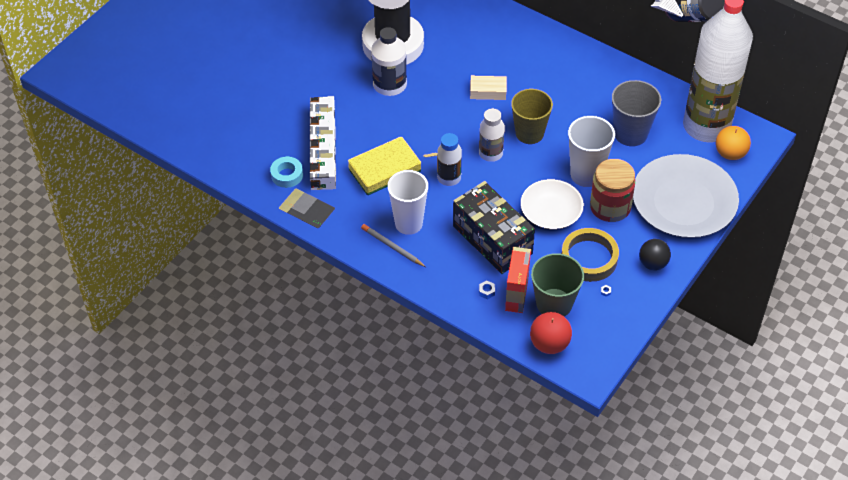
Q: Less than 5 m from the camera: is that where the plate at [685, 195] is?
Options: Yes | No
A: Yes
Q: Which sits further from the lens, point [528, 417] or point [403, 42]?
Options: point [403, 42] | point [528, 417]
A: point [528, 417]
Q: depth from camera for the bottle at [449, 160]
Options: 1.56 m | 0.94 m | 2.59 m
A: 2.59 m
